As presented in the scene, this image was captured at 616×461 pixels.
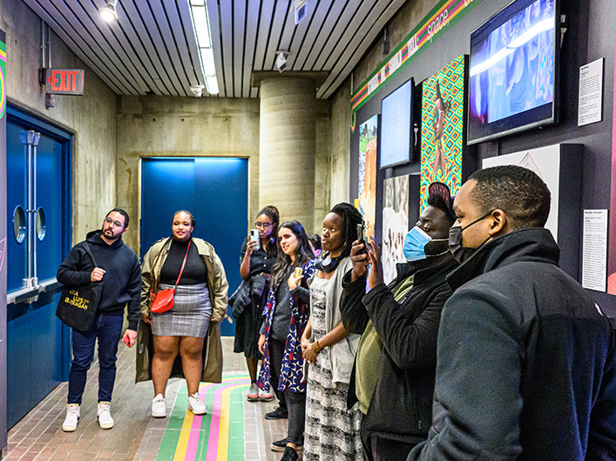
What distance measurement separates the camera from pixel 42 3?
4.79 metres

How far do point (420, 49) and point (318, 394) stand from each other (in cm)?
281

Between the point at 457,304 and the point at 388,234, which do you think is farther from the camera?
the point at 388,234

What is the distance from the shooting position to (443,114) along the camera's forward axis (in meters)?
4.11

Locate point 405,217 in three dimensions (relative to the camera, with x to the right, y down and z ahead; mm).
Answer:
(739, -101, 4790)

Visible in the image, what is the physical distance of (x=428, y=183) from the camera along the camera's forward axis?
436 centimetres

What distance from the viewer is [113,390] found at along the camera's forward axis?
18.7 feet

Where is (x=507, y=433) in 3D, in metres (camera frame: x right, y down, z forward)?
(0.41, 0.43, 1.32)

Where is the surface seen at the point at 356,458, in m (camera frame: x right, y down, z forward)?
(0.26, 1.24, 3.28)

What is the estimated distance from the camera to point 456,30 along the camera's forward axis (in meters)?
3.99

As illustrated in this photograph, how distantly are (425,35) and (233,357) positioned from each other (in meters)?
4.56

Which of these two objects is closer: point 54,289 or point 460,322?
point 460,322

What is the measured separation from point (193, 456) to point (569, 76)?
328cm

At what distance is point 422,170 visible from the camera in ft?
14.9

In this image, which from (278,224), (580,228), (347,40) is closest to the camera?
(580,228)

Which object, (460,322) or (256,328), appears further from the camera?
(256,328)

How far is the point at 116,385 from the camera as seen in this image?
5.91 metres

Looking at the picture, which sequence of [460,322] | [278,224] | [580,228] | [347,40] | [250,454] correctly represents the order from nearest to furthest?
1. [460,322]
2. [580,228]
3. [250,454]
4. [278,224]
5. [347,40]

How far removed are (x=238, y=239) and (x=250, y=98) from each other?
220 cm

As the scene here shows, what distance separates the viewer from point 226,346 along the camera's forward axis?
328 inches

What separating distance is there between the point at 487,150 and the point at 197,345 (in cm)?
281

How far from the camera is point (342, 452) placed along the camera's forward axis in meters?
3.24

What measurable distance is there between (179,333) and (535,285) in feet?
12.6
